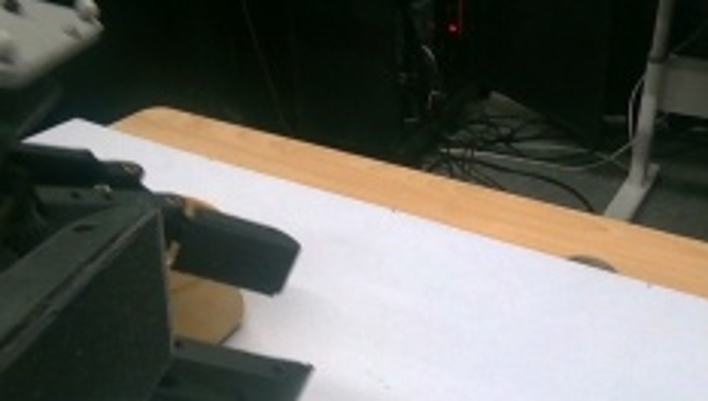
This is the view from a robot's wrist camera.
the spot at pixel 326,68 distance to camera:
170.7 centimetres
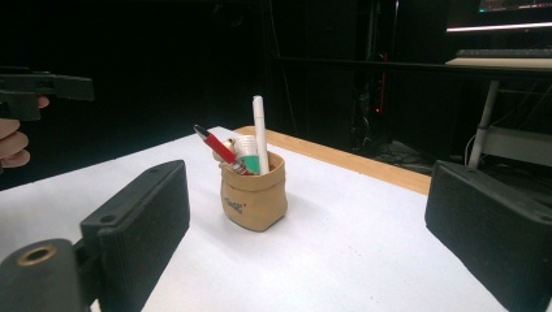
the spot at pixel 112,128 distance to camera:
113.0 centimetres
